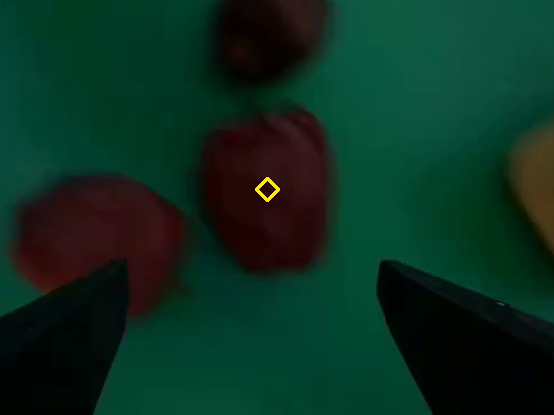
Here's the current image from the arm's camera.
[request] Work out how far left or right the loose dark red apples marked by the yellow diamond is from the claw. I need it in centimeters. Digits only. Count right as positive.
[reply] +1.0
